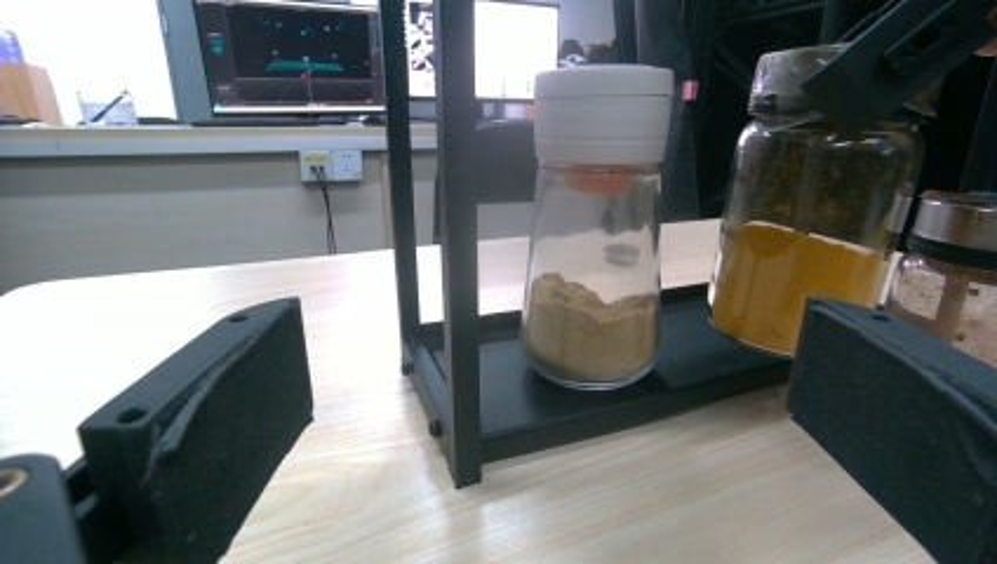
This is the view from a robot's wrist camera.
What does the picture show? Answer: An open black gripper faces a small black rack of glass jars holding powders on a light wooden table, with computer screens behind.
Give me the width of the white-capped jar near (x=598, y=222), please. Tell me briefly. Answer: Close to 0.066 m.
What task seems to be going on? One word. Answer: Grasping
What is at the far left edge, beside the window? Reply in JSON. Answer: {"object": "brown box-like item"}
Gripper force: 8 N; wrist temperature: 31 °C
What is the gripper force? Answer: 8 N
